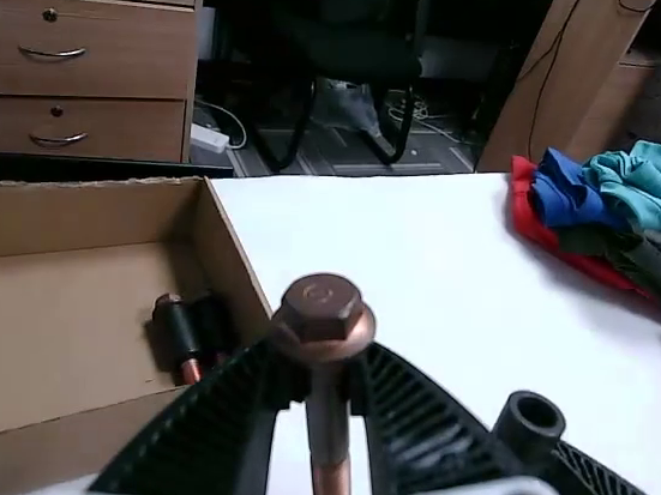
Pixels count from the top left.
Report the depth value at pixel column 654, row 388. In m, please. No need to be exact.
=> approx. 0.4 m
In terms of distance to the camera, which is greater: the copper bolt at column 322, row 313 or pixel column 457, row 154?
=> pixel column 457, row 154
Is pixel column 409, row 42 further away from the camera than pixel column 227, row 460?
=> yes
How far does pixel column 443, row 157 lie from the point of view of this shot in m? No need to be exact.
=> approx. 2.2 m
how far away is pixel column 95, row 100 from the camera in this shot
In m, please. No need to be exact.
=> approx. 1.1 m
